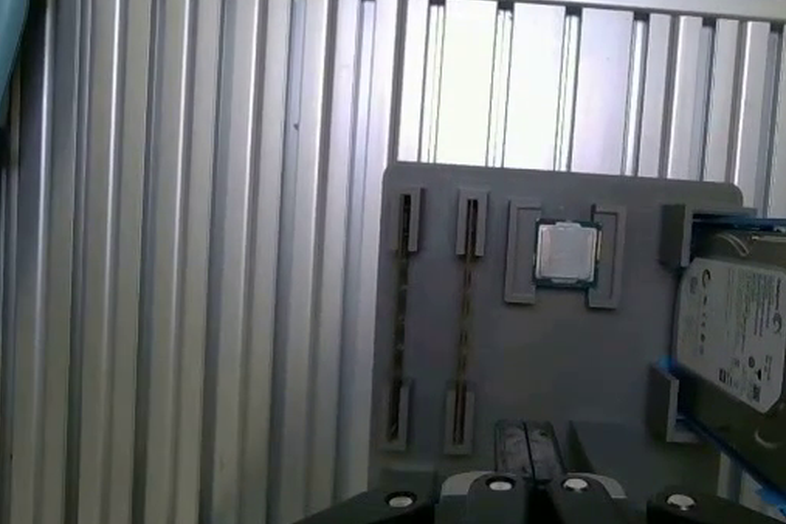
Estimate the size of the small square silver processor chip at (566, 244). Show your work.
Actual size ≈ 3.6 cm
Edges: (566, 220), (566, 286)
Apparent size = 286 - 220 = 66 px
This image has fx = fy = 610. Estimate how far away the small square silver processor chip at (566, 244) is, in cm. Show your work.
Depth = focal length × actual size / apparent size = 610 × 3.6 / 66 = 33.3 cm
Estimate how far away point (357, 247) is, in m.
0.355
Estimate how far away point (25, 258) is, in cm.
35.5
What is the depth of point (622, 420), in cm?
35.5
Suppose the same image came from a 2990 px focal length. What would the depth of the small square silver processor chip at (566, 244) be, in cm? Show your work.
Depth = focal length × actual size / apparent size = 2990 × 3.6 / 66 = 163.1 cm
